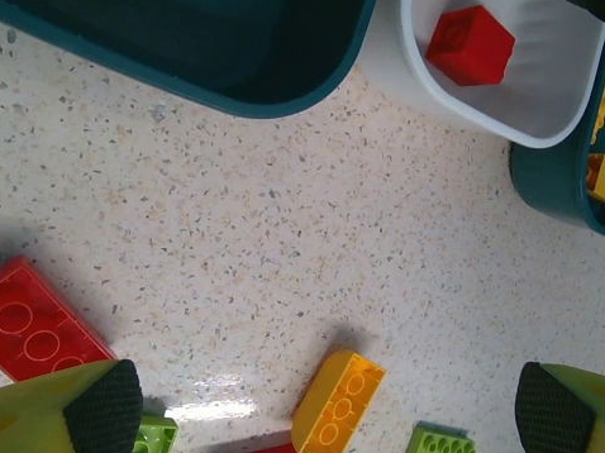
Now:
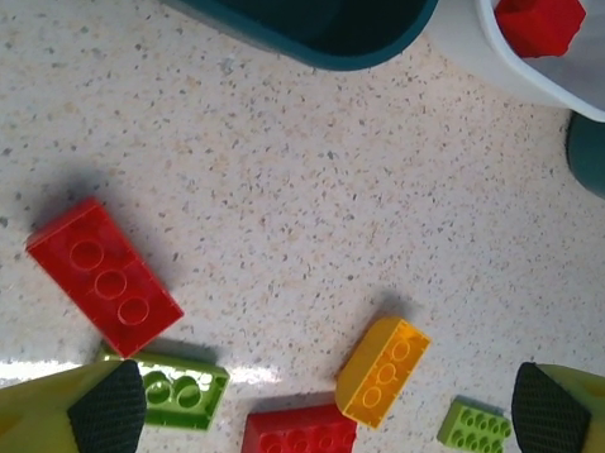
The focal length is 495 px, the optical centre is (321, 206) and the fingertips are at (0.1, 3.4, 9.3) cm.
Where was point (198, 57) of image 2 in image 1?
[127, 106]
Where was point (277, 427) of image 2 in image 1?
out of view
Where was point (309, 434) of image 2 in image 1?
out of view
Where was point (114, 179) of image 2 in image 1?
[44, 234]
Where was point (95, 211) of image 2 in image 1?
[24, 270]
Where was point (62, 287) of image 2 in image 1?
out of view
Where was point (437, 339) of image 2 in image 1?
[394, 368]
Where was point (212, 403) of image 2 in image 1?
out of view
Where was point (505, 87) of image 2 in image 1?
[444, 118]
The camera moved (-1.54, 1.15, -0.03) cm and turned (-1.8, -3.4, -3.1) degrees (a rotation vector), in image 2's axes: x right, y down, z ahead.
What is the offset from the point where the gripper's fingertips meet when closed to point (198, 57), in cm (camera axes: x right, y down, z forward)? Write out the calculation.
Match in image 1: (127, 106)
Lens distortion: small
Corrected for the turn = (127, 106) rotated by (1.8, 3.4, 3.1) degrees = (165, 83)
Disparity in x = 165 - 198 = -33 px
Pixels from centre = 165 - 321 = -156 px
Depth = (focal length * move right - pixels from centre * move ahead) / disparity = (495 * (-1.54) - (-156) * (-0.03)) / (-33) = (-762.3 - 4.68) / (-33) = -766.98 / (-33) = 23.2 cm
Right of the camera = (x - centre x) * depth / focal length = (198 - 321) * 23.2 / 495 = -5.8 cm
Down from the camera = (y - centre y) * depth / focal length = (57 - 206) * 23.2 / 495 = -7.0 cm
From the fingertips = (right, down, depth) - fingertips = (-5.8, -7.0, 23.2) - (0.1, 3.4, 9.3) = (-5.9, -10.4, 13.9) cm
Between the fingers? no
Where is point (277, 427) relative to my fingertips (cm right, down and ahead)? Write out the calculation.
Match in image 1: out of view, so can't triangulate
Depth ~ 26.9 cm
Right of the camera = (x - centre x) * depth / focal length = (277 - 321) * 26.9 / 495 = -2.4 cm
Down from the camera = (y - centre y) * depth / focal length = (427 - 206) * 26.9 / 495 = 12.0 cm
From the fingertips = (right, down, depth) - fingertips = (-2.4, 12.0, 26.9) - (0.1, 3.4, 9.3) = (-2.5, 8.6, 17.6) cm
Between the fingers? no
